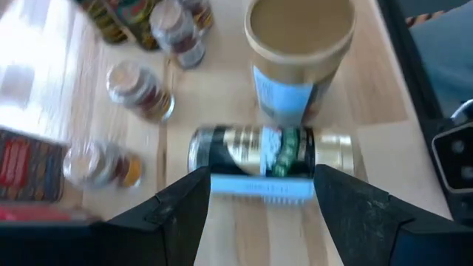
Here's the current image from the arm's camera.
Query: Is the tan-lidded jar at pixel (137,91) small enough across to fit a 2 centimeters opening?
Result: no
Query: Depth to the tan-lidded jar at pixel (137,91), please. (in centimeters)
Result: 20 centimeters
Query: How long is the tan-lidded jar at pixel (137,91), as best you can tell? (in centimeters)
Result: 7 centimeters
